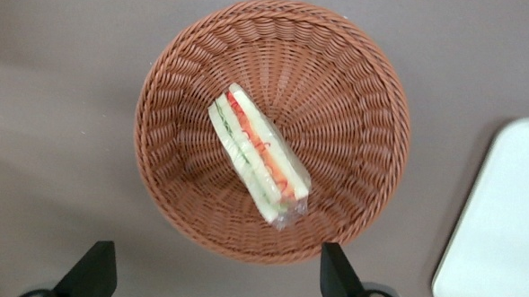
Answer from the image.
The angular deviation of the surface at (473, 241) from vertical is 89°.
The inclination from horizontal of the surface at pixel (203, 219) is 59°.
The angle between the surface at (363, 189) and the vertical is 28°.
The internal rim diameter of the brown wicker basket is 27 cm.
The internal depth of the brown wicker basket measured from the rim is 5 cm.
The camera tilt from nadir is 16°.
